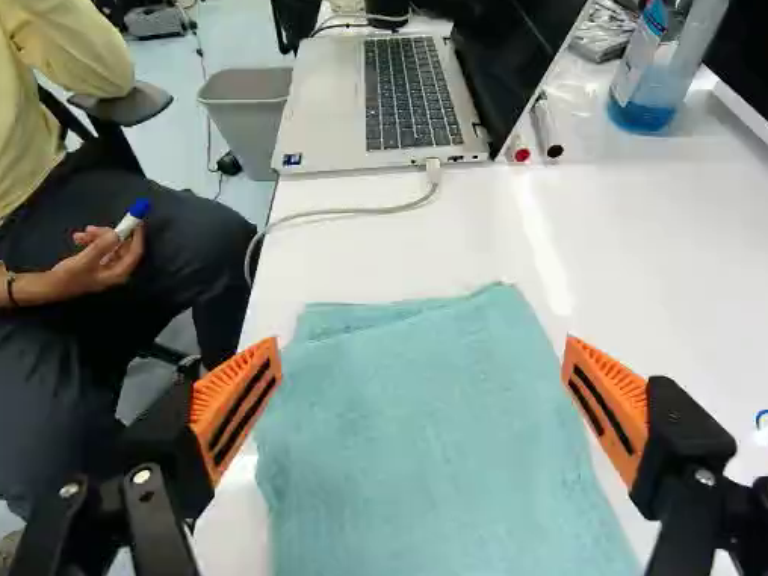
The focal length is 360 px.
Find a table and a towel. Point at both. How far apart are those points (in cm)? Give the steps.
Table: at (643, 244), depth ≈ 31.0 cm
Towel: at (427, 473), depth ≈ 19.3 cm
Difference in the image plane ≈ 23.1 cm
Depth difference = 31.0 - 19.3 = 11.7 cm
Distance = √(difference in the image plane² + depth difference²) = √(23.1² + 11.7²) = 25.9 cm
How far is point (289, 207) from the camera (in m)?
0.34
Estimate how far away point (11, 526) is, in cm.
80.1
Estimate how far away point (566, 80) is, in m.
0.48
